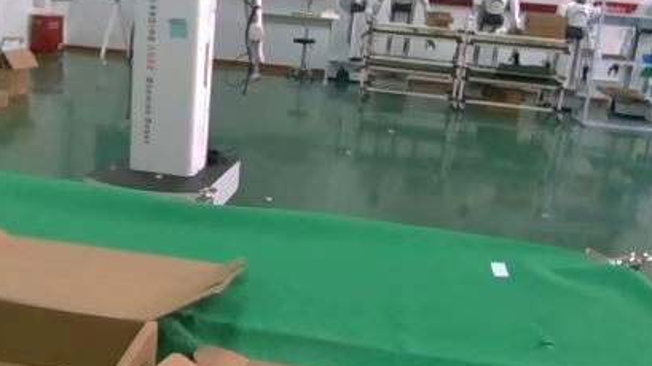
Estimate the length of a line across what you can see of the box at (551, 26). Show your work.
True size ≈ 36.6 cm
Endpoints: (525, 23), (566, 28)
Apparent size = √((566 - 525)² + (28 - 23)²) = 41 px
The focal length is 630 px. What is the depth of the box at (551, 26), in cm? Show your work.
Depth = focal length · true size / apparent size = 630 · 36.6 / 41 = 562.4 cm
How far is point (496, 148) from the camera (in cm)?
469.7
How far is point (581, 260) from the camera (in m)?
0.72
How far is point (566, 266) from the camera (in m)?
0.70
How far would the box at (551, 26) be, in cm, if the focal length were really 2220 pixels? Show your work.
Depth = focal length · true size / apparent size = 2220 · 36.6 / 41 = 1981.8 cm
